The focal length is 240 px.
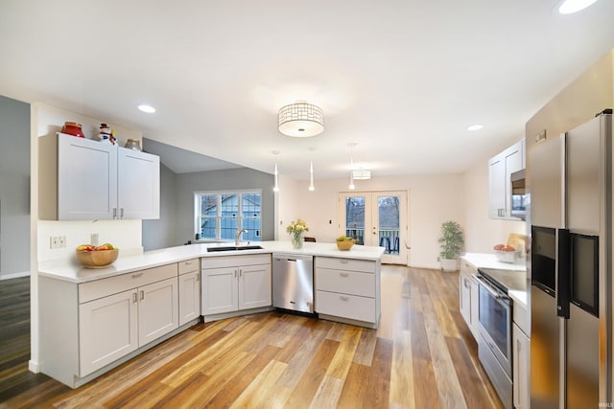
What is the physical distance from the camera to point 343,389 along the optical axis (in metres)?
1.91

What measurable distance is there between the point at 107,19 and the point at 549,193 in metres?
2.26

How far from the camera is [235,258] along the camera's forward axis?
3.21 metres

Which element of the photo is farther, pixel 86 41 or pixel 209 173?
pixel 209 173

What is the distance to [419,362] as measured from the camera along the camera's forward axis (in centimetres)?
226

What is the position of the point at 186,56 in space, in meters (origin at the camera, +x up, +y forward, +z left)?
(0.90, 1.45, 0.73)

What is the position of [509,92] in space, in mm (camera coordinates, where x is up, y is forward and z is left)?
(881, 1876, -1592)

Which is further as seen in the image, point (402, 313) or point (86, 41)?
point (402, 313)

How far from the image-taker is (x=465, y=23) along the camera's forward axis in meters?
1.20

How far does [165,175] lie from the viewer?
7.30m

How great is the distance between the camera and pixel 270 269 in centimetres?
341

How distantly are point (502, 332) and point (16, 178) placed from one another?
8270mm

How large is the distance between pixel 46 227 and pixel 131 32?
199 centimetres

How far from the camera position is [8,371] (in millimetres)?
2078

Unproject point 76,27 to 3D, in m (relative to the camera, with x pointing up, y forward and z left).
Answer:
(0.91, 1.23, 1.19)

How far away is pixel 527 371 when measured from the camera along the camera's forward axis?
1397mm

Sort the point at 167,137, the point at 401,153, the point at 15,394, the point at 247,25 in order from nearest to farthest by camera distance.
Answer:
the point at 247,25 < the point at 15,394 < the point at 167,137 < the point at 401,153

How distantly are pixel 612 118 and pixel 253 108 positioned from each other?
2.13m

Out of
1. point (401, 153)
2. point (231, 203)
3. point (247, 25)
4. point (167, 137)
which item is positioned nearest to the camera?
point (247, 25)

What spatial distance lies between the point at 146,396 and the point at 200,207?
6186 mm

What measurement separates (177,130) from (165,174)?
5369 mm

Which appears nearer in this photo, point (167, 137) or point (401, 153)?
point (167, 137)

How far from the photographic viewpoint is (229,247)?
3.51 metres
